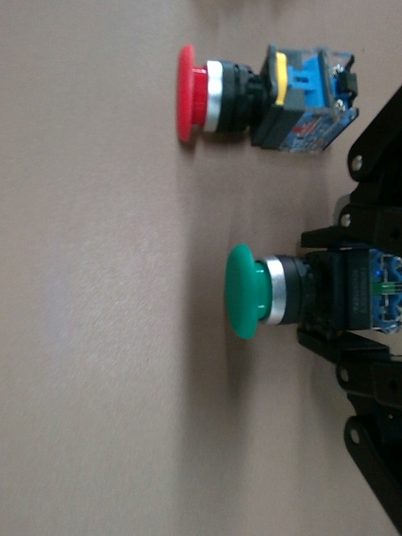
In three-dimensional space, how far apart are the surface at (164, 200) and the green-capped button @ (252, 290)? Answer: roughly 0.064 m
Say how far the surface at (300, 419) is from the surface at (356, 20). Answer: roughly 0.221 m
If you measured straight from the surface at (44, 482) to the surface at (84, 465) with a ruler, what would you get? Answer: roughly 0.017 m
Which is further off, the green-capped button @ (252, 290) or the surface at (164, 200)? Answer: the surface at (164, 200)
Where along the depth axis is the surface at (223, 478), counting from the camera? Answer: roughly 0.147 m
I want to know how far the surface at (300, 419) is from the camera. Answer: roughly 0.154 m
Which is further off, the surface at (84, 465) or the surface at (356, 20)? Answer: the surface at (356, 20)
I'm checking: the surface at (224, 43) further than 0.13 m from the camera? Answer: yes
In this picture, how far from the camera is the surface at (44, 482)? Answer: roughly 0.139 m
